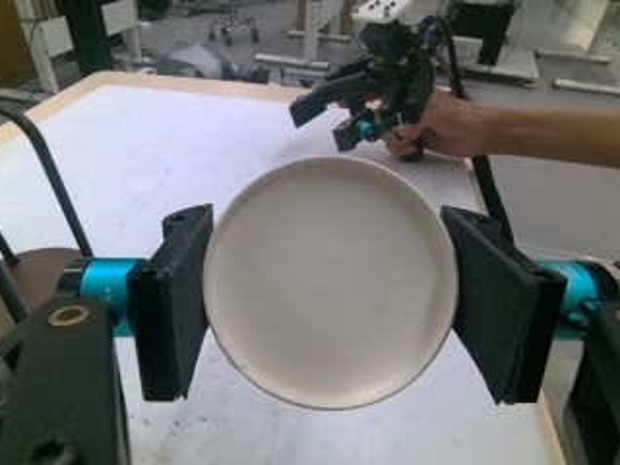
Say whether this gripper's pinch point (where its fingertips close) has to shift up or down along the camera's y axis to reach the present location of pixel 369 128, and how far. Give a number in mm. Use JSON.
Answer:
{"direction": "up", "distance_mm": 93}

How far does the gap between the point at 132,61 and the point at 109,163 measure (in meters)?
2.384

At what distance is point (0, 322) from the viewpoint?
24.6 cm

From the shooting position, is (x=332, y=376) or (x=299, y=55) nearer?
(x=332, y=376)

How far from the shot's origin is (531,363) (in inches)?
3.04

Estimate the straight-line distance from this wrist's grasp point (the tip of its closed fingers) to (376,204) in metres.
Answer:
0.025

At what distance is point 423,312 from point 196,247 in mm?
52

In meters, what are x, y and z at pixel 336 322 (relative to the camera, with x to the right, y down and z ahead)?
(0.006, 0.020, 0.094)

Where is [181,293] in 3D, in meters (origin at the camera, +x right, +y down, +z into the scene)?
(-0.025, 0.012, 0.079)

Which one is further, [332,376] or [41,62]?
[41,62]

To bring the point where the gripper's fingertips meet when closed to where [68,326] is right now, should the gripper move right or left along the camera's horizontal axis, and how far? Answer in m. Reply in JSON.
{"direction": "left", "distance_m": 0.041}

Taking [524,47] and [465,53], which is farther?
[524,47]

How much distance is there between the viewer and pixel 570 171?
6.061ft

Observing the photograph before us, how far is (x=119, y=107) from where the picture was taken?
541mm

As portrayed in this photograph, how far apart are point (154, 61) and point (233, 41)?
0.763m

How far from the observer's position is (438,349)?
0.300 feet

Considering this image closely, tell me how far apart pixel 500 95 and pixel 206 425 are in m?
2.702

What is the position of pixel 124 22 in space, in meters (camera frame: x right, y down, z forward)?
(-1.042, -1.182, 2.299)

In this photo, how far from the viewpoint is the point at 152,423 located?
0.217 meters

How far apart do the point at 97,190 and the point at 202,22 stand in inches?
140.24

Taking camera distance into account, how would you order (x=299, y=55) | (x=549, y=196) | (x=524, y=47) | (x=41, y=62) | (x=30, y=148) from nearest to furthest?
(x=30, y=148), (x=549, y=196), (x=41, y=62), (x=299, y=55), (x=524, y=47)

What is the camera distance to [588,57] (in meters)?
3.094

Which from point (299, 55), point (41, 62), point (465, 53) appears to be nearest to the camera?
point (41, 62)

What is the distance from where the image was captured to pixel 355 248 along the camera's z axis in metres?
0.096

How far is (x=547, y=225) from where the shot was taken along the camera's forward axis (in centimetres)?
151.2

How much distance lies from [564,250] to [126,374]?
4.897 ft

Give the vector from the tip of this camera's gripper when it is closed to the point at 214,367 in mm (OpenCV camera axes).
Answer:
(-61, 73, 133)
